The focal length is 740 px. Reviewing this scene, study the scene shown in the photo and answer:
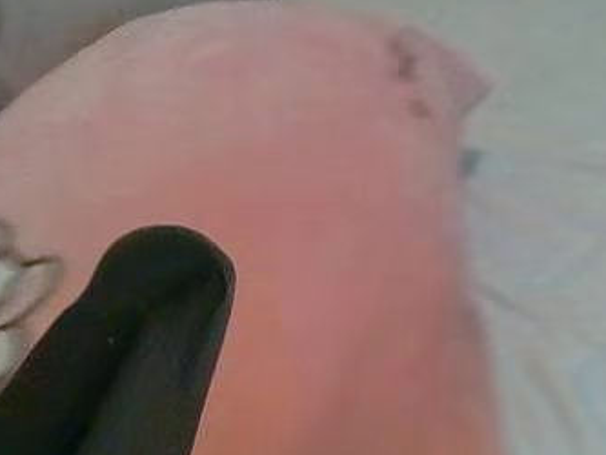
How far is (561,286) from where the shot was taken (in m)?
0.397

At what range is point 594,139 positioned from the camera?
528 mm

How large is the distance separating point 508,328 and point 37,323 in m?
0.240

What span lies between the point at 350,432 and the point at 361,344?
0.026 m

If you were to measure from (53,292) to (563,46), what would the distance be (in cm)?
57.9

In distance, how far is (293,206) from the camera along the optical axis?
0.253 m

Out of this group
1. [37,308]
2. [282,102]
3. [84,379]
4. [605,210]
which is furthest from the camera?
[605,210]

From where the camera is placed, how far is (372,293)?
0.230m

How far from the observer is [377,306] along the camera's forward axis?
0.227 metres

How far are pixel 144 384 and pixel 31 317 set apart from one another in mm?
156

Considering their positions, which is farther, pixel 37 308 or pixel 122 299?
pixel 37 308

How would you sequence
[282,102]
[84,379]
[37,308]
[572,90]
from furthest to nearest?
[572,90], [282,102], [37,308], [84,379]

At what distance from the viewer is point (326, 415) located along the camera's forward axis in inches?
7.92

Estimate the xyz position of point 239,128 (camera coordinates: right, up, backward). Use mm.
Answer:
(-23, 38, -287)

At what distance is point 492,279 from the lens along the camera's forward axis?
410mm

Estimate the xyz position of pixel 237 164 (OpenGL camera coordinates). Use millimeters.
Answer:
(-22, 22, -269)

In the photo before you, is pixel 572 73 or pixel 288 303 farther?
pixel 572 73

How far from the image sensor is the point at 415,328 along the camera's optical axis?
0.747 ft

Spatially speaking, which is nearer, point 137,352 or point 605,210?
point 137,352

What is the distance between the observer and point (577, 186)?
47.7cm

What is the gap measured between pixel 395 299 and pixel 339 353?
1.19 inches

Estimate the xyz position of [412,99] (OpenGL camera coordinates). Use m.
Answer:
(0.050, 0.059, -0.337)

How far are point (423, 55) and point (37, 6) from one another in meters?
0.210
